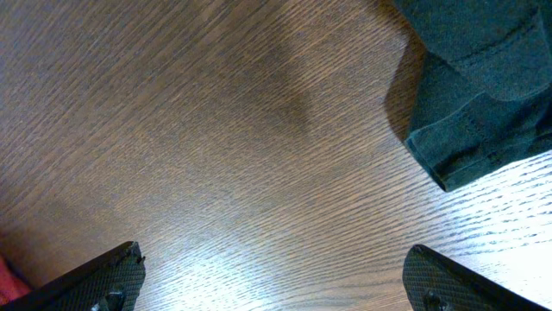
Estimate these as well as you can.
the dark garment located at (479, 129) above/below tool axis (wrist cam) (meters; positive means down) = -0.030
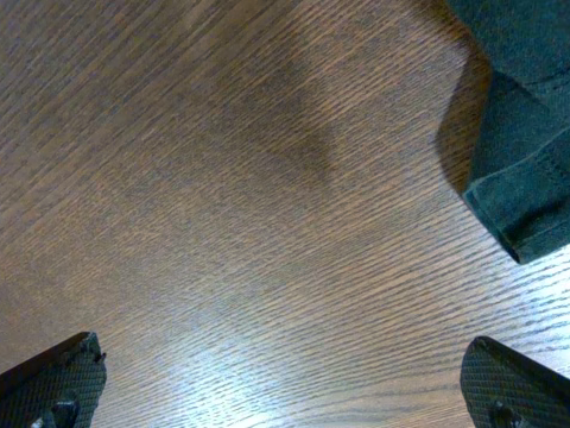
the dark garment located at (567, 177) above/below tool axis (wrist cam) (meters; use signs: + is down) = -0.030
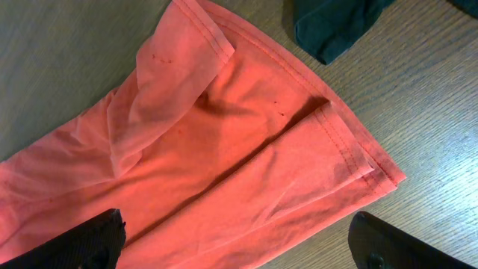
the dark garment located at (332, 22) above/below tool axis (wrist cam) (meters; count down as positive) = -0.072
